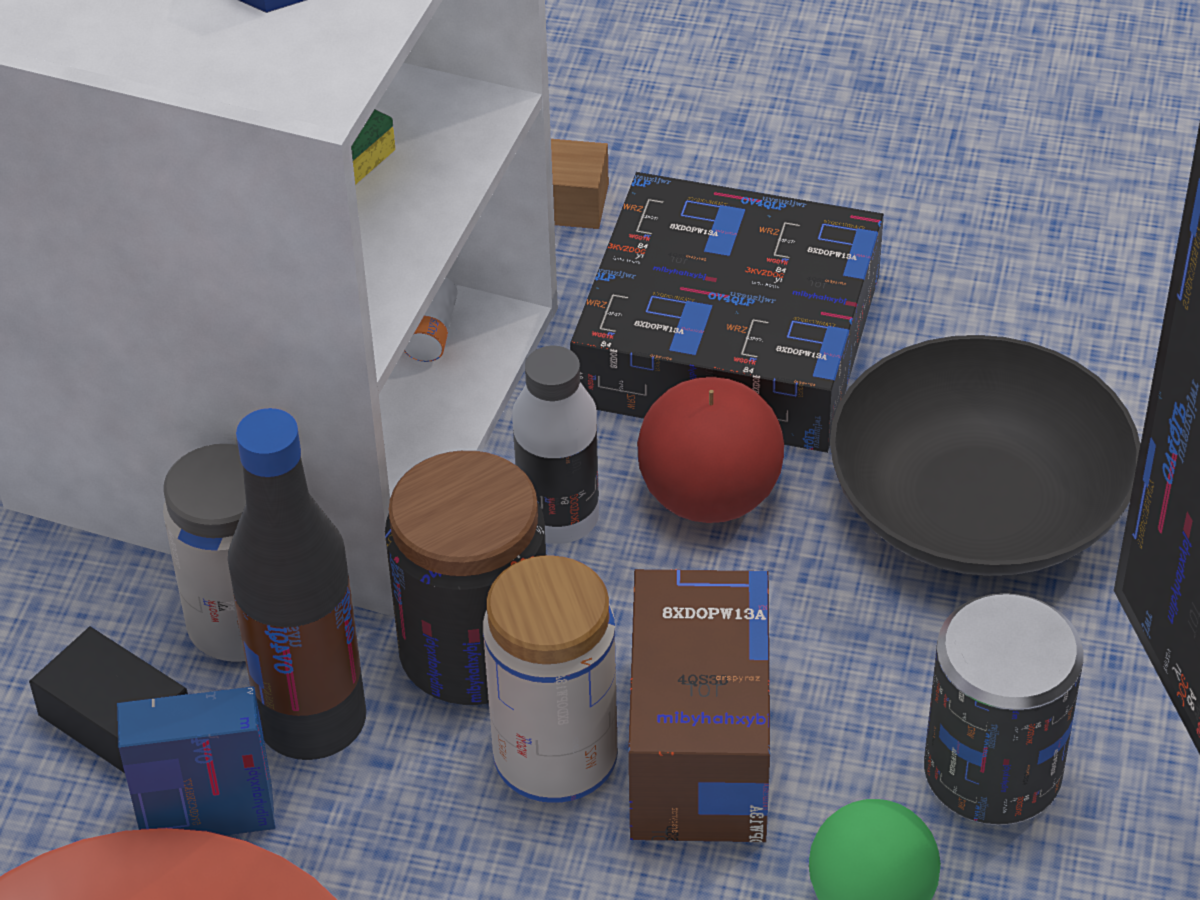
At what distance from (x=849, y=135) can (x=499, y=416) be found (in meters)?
0.34

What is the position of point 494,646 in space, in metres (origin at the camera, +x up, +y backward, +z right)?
(-0.099, -1.431, -0.053)

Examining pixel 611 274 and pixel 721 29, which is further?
pixel 721 29

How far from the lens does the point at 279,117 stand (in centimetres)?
134.5

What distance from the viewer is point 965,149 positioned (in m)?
1.85

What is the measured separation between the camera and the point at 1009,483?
164.8 cm

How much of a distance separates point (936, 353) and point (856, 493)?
0.365 ft

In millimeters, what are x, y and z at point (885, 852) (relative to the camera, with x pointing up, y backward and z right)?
(-200, -1407, 142)

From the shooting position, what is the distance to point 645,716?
1.45 m

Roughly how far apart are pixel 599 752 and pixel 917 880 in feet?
0.60

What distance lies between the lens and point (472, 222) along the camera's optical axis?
1.55m

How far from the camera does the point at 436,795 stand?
1513 mm

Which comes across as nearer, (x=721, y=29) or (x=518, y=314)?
(x=518, y=314)

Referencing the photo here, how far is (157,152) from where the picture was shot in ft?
4.53

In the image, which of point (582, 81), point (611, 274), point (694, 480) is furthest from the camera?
point (582, 81)

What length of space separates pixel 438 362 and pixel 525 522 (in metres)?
0.26

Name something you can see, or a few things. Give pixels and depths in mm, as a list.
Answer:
- can [1002,708]: 1414 mm
- jar [551,678]: 1421 mm

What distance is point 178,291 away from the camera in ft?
4.77
